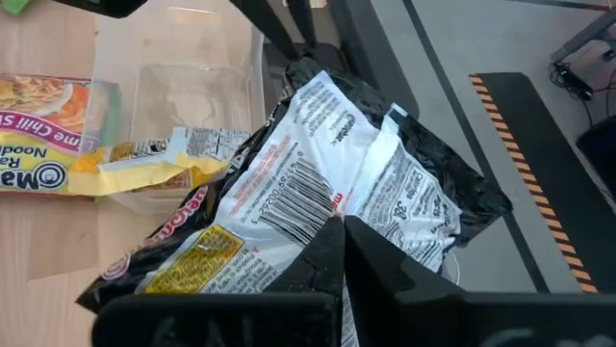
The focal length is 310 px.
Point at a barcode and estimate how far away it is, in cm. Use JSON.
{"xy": [298, 213], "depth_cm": 12.1}
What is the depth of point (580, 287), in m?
1.390
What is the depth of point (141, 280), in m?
0.111
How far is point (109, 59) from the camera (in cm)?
33.0
